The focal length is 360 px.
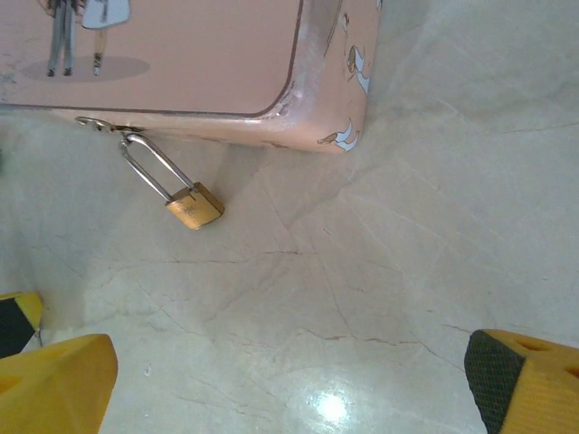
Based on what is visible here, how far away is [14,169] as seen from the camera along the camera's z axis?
0.36 m

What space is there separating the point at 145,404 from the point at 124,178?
17.8 centimetres

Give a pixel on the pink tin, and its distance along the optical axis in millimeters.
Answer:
(181, 54), 144 millimeters

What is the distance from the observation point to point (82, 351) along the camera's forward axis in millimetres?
81

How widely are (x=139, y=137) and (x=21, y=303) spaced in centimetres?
21.2

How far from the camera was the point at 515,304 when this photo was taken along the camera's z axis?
16.3cm

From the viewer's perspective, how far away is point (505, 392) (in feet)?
0.26

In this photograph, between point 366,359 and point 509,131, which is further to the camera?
point 366,359

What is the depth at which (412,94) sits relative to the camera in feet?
0.60

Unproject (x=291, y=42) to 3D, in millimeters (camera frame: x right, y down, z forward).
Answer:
(2, -60, 120)

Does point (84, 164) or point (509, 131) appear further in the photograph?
point (84, 164)

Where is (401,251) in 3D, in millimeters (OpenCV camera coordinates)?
(61, 18, 187)

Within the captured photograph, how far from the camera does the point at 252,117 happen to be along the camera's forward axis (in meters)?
0.13

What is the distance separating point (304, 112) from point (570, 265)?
0.439ft

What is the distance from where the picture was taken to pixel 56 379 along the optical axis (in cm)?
7.2

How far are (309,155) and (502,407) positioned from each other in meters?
0.16

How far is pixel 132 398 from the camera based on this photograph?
0.917ft

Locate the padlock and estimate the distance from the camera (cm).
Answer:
(194, 206), 22.5 cm

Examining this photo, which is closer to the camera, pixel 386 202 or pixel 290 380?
pixel 386 202

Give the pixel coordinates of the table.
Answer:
[380, 271]
